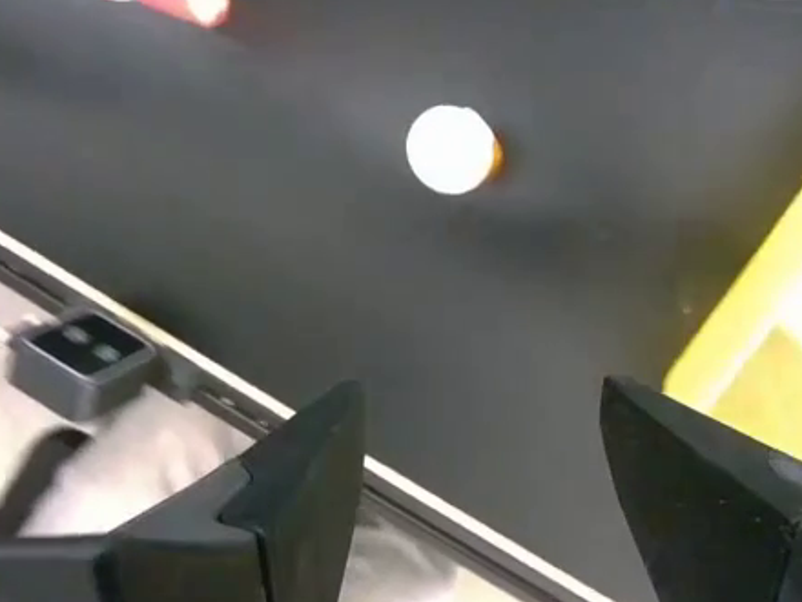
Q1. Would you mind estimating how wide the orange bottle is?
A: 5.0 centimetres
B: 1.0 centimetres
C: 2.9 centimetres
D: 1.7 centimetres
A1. C

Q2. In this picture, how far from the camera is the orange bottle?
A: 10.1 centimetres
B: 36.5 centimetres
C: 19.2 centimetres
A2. C

